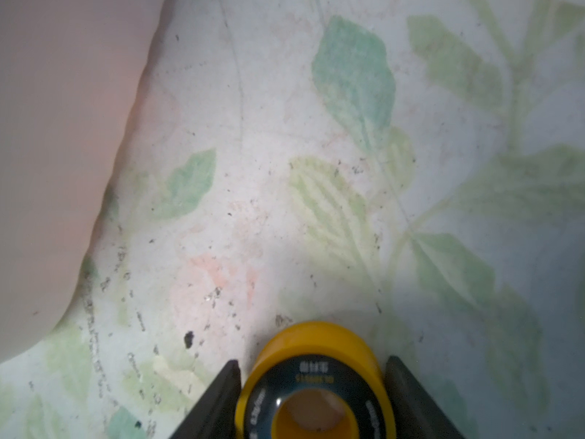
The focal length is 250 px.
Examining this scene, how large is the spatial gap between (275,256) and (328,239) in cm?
2.3

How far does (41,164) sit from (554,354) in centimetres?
18.4

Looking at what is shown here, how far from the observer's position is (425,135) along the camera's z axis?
0.309 ft

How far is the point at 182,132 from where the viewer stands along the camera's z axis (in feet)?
0.362

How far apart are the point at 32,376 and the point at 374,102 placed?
7.46 inches

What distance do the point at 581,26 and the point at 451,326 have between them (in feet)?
0.374

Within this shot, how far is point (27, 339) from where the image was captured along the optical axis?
9.6cm

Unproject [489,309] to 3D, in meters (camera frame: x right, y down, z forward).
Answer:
(0.074, 0.032, 0.087)

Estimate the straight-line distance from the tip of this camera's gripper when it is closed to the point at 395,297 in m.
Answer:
0.042

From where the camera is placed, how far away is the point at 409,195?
0.309 ft

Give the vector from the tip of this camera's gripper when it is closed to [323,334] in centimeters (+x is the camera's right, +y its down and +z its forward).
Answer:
(0.5, -1.6, -0.9)

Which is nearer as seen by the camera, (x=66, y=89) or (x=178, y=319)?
(x=66, y=89)

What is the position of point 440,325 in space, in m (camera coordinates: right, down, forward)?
(0.057, 0.038, 0.090)

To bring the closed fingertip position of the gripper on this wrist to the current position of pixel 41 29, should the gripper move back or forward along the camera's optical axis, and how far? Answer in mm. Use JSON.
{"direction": "back", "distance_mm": 22}

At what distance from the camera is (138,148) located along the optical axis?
0.113m

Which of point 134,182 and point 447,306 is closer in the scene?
point 447,306

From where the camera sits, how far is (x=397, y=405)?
7.5cm

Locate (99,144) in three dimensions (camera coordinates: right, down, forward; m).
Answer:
(-0.072, -0.026, 0.098)

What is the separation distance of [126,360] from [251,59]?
0.133m

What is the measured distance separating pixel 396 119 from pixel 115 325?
0.145 m

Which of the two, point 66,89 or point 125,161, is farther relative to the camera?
point 125,161

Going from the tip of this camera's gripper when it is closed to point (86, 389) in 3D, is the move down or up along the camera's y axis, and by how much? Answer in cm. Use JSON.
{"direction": "down", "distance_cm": 1.8}

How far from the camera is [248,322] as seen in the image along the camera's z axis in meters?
0.103

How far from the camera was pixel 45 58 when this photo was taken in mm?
74

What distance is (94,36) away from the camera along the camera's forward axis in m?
0.085
